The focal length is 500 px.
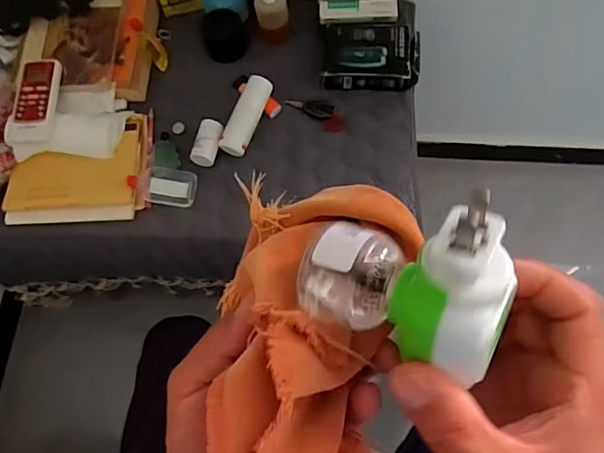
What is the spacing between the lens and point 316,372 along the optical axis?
0.703 feet

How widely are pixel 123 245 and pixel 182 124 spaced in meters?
0.20

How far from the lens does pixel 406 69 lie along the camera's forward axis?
28.05 inches

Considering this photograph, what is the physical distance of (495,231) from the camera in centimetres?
17.8

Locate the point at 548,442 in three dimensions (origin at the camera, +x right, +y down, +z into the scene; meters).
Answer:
(0.097, 0.085, 0.197)

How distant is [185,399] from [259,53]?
2.059 feet

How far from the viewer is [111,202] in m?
0.68

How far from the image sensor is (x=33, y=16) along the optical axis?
76.3 centimetres

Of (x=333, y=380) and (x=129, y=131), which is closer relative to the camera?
(x=333, y=380)

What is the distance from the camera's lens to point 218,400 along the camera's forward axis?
22.1 cm

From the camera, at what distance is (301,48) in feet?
2.50

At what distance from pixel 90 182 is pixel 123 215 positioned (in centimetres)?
6.8

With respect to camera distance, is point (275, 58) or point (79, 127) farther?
point (275, 58)

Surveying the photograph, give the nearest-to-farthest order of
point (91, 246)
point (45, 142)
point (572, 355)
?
point (572, 355), point (45, 142), point (91, 246)

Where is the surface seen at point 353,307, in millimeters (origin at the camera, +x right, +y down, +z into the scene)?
(23, 37, 226)

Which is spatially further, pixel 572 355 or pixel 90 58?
pixel 90 58

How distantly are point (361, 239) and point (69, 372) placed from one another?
1.22 meters

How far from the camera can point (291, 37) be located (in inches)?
29.87

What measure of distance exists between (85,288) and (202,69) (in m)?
0.52

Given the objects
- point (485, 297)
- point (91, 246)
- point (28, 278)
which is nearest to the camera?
point (485, 297)

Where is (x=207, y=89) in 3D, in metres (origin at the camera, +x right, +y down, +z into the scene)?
(-0.144, -0.208, 0.758)

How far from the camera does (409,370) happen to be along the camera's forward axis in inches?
7.70

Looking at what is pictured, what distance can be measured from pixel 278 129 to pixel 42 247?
0.40 m
